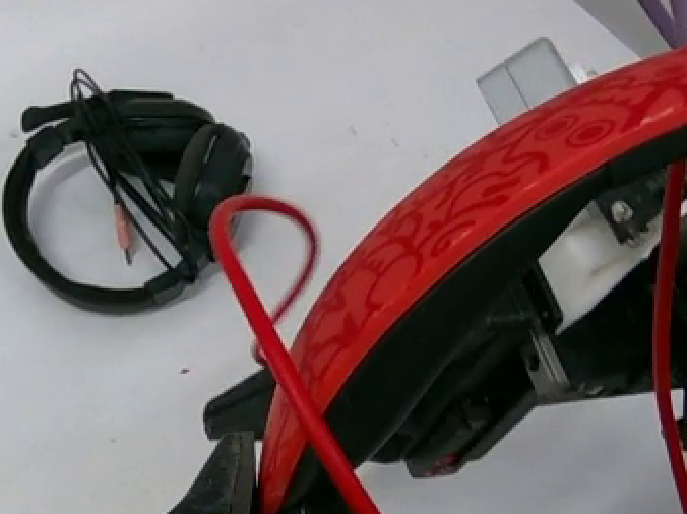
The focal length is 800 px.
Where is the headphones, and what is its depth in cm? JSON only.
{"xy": [147, 137], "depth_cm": 57.1}
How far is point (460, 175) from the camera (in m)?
0.109
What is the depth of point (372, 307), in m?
0.106
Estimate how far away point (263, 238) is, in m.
0.624
